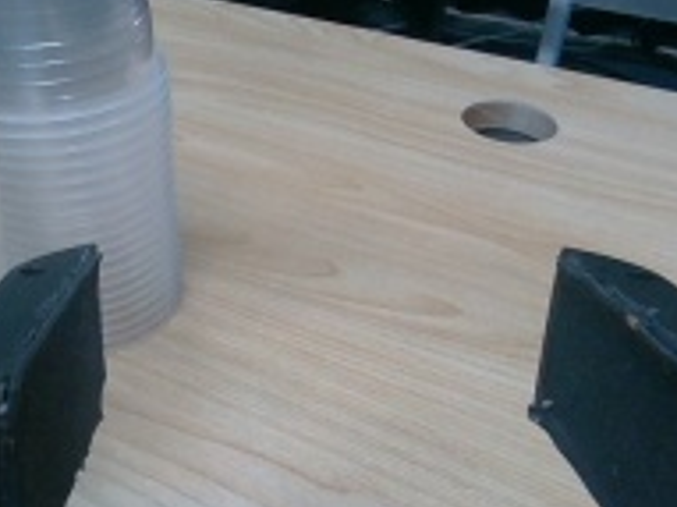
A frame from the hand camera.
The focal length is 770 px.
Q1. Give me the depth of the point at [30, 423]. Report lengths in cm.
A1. 7.2 centimeters

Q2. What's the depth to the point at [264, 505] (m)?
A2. 0.220 meters

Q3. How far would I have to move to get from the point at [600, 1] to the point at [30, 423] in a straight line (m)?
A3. 1.748 meters

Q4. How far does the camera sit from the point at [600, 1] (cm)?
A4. 164.4 centimeters

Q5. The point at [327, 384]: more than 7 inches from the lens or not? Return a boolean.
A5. true

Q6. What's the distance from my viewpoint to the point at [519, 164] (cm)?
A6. 39.1 centimeters

